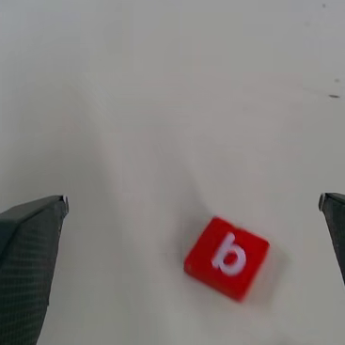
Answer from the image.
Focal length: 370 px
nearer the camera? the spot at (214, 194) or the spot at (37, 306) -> spot at (37, 306)
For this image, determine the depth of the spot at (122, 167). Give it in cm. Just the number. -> 20.8
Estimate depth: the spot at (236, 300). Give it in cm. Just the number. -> 15.7
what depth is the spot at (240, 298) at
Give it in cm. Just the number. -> 15.4
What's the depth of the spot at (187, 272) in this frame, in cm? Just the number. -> 16.4
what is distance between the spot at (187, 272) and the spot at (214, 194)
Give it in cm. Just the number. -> 4.8
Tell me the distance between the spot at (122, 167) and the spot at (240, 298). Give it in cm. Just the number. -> 9.5
